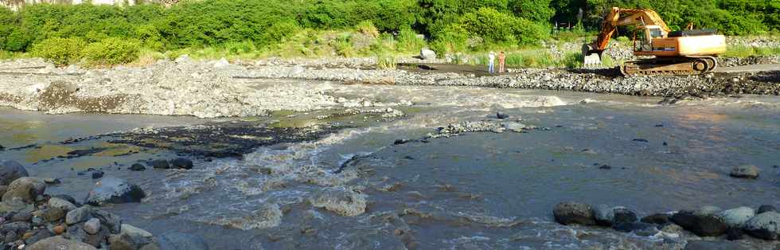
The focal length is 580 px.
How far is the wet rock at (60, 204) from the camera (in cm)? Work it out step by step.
Edge pixels: (47, 201), (76, 207)
Actual size ≈ 32.5 cm
Size in pixels = √((76 − 47)² + (207 − 201)²) = 30 px
Depth = focal length × actual size ÷ size in pixels = 580 × 32.5 ÷ 30 = 628.3 cm
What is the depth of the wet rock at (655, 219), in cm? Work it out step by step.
Edge pixels: (640, 219), (669, 220)
Actual size ≈ 34.9 cm
Size in pixels = √((669 − 640)² + (220 − 219)²) = 29 px
Depth = focal length × actual size ÷ size in pixels = 580 × 34.9 ÷ 29 = 698.0 cm
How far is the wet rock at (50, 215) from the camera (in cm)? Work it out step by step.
Edge pixels: (37, 215), (66, 212)
Actual size ≈ 30.5 cm
Size in pixels = √((66 − 37)² + (215 − 212)²) = 29 px
Depth = focal length × actual size ÷ size in pixels = 580 × 30.5 ÷ 29 = 610.0 cm
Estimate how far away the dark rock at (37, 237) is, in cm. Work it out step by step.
Edge pixels: (24, 242), (52, 232)
Actual size ≈ 28.2 cm
Size in pixels = √((52 − 24)² + (242 − 232)²) = 30 px
Depth = focal length × actual size ÷ size in pixels = 580 × 28.2 ÷ 30 = 545.2 cm
